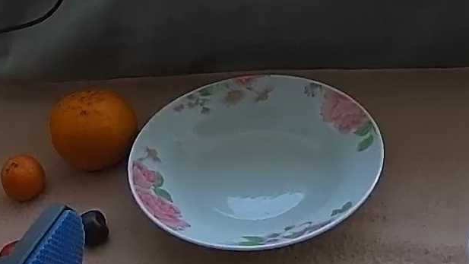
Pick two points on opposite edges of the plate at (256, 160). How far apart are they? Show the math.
Physical size ≈ 17.9 cm
Opposite edges: (128, 163), (383, 163)
Size in pixels = 383 - 128 = 255 px
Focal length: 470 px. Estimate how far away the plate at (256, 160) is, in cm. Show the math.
Depth = focal length · physical size / size in pixels = 470 · 17.9 / 255 = 33.0 cm
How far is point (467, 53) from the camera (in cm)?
41.6
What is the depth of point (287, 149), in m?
0.36
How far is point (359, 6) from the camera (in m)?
0.39
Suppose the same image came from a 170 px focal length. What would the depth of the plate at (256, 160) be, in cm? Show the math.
Depth = focal length · physical size / size in pixels = 170 · 17.9 / 255 = 11.9 cm
